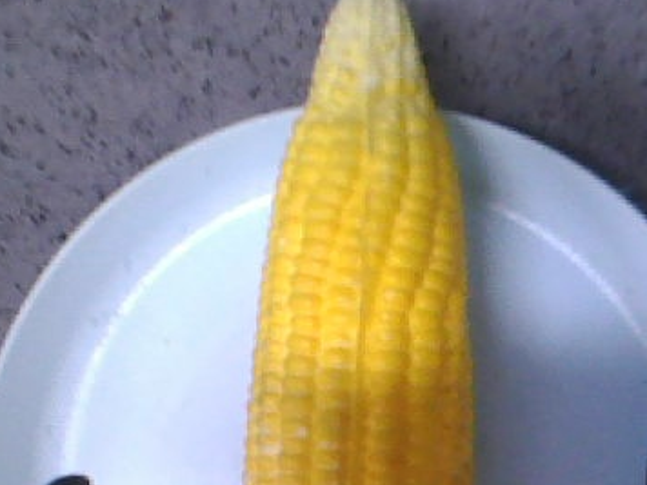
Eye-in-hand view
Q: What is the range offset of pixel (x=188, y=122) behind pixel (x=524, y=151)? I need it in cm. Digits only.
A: 4
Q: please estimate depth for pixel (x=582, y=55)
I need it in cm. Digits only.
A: 23
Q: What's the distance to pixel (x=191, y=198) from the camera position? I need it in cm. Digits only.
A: 23
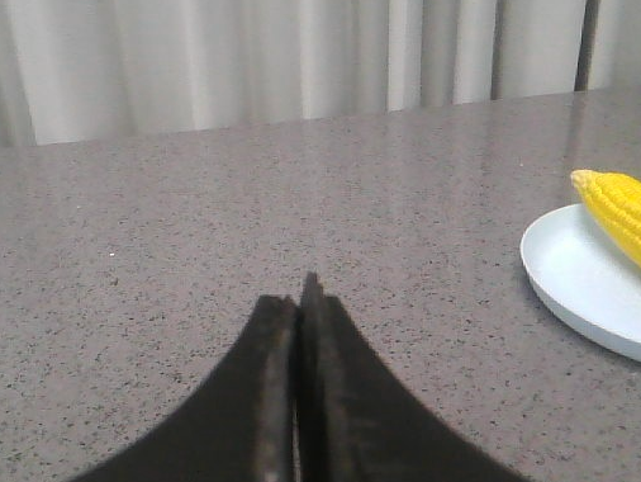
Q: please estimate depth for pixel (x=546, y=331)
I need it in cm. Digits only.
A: 38
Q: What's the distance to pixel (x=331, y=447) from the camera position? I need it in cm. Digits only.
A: 8
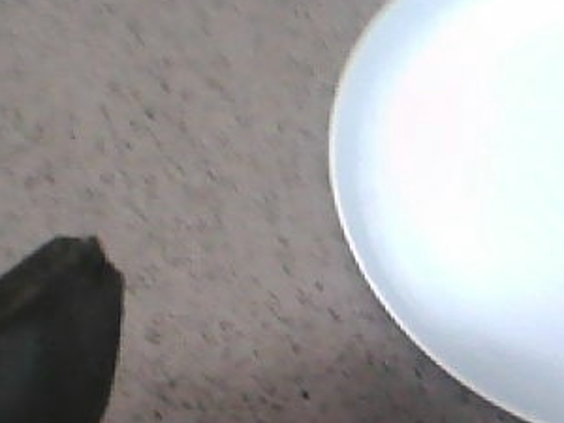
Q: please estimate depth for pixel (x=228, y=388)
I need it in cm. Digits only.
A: 27
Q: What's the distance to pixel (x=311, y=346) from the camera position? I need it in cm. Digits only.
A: 27
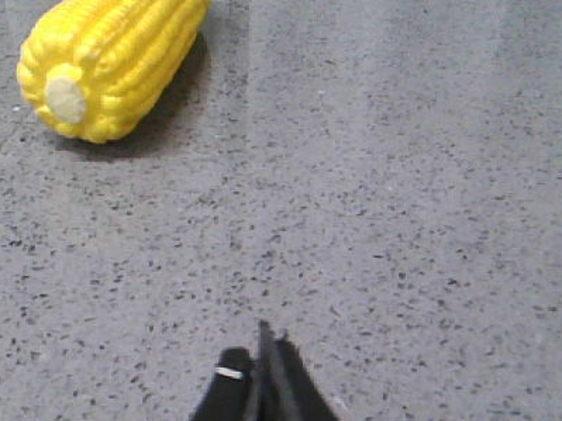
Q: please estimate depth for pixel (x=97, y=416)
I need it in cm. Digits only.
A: 16
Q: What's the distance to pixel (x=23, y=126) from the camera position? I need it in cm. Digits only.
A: 28
